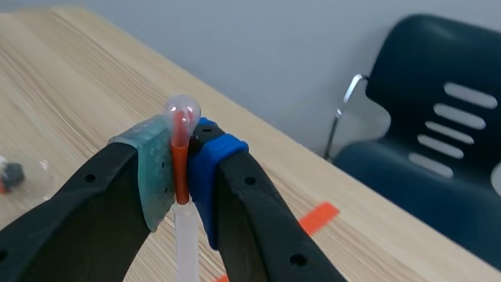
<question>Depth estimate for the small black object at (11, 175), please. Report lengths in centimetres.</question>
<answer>37.0</answer>
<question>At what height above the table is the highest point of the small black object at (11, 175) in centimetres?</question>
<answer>2.0</answer>
